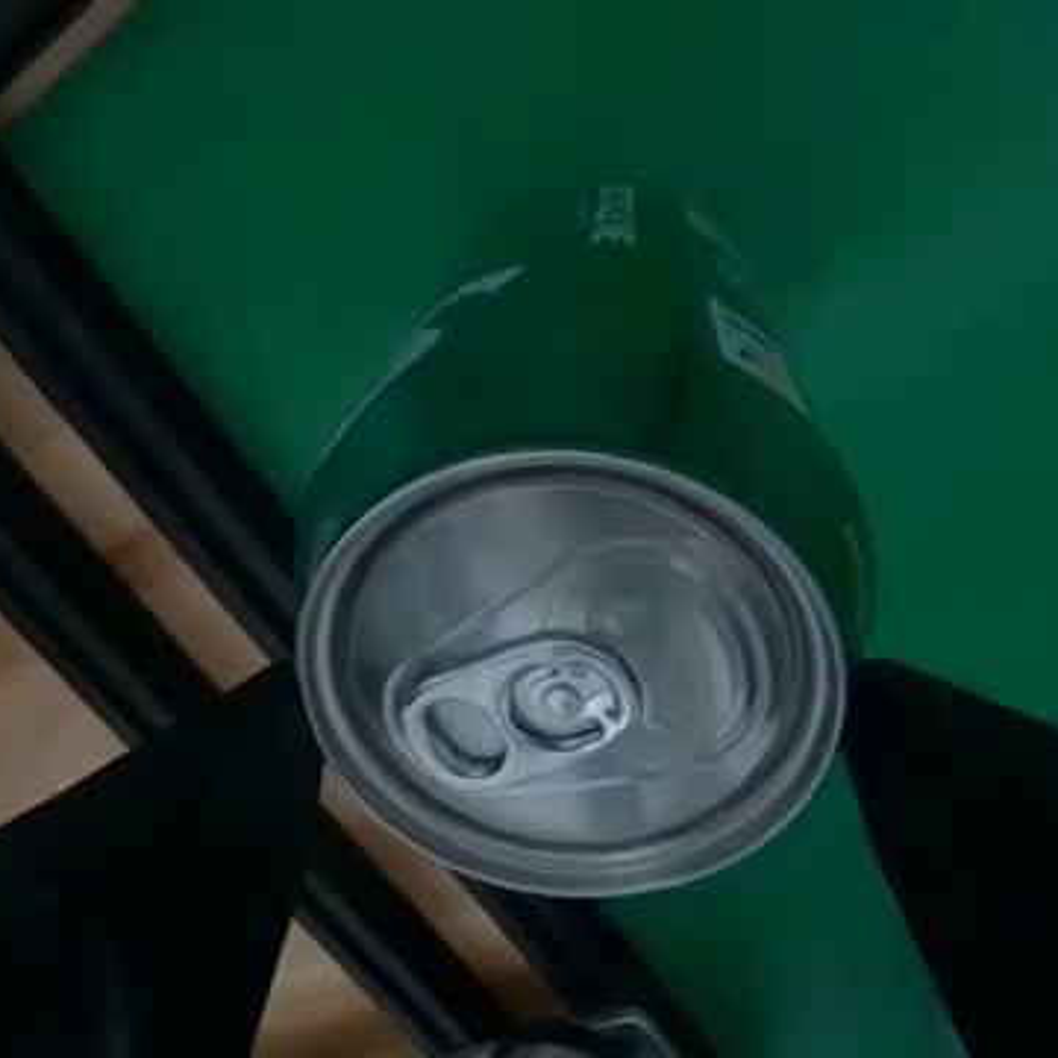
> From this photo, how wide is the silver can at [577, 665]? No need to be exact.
5 cm
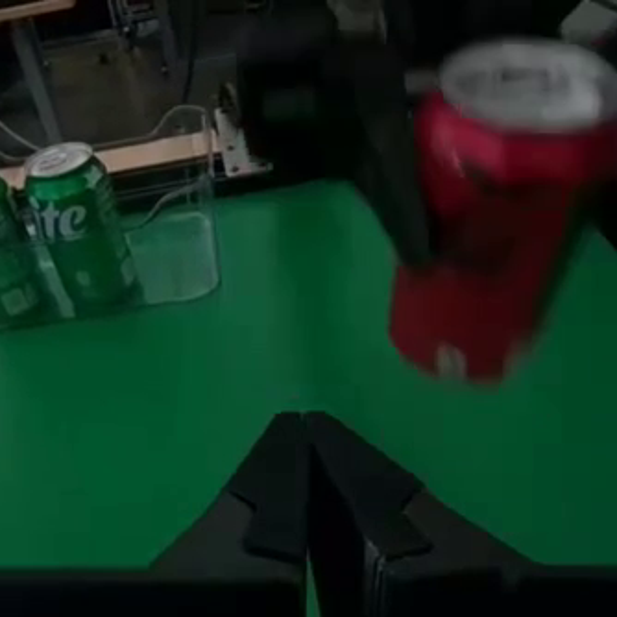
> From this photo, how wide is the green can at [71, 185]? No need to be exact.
6 cm
